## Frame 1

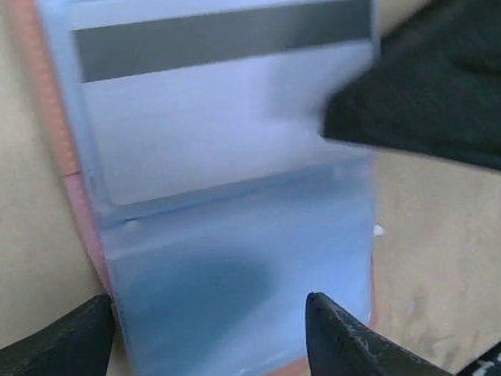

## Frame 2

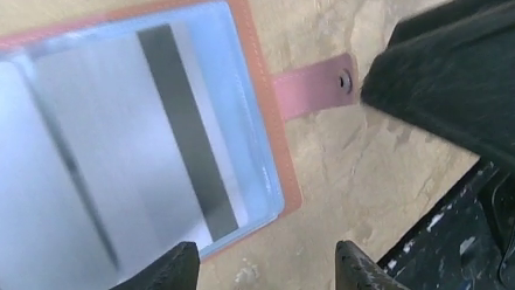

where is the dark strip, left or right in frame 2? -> left
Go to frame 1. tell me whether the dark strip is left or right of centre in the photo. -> left
